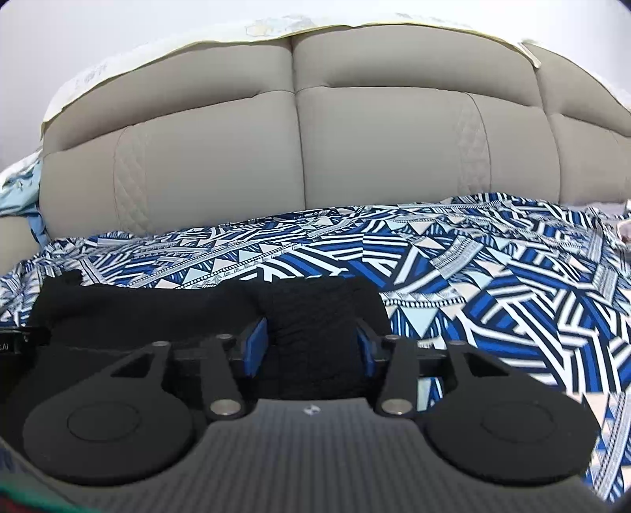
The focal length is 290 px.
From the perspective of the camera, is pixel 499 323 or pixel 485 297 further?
pixel 485 297

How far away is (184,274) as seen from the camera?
290 mm

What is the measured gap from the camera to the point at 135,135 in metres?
0.49

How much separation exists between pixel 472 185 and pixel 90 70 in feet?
3.06

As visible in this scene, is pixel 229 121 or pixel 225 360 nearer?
pixel 225 360

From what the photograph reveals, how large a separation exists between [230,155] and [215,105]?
0.409 feet

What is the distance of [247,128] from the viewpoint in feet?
1.65

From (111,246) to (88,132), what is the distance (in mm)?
307

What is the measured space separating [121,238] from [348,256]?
1.488ft

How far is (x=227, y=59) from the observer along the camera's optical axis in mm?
488

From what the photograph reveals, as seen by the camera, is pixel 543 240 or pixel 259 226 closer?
pixel 543 240

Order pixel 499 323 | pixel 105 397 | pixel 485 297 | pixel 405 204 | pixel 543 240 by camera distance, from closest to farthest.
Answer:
pixel 105 397 → pixel 499 323 → pixel 485 297 → pixel 543 240 → pixel 405 204

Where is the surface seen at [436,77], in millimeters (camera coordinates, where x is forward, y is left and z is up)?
(504, -260, 363)

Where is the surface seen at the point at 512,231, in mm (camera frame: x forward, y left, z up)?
(327, -265, 25)

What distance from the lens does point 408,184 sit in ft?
1.69

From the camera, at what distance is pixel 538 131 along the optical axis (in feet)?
1.70

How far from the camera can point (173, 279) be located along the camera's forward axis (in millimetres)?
283

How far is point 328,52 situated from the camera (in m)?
0.50

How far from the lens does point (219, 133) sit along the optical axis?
1.633ft

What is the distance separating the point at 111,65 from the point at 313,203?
598 mm

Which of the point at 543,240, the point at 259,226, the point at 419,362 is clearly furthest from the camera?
the point at 259,226

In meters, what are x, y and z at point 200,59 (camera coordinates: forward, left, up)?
(0.480, 0.232, 0.391)

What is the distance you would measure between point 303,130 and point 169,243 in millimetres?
316
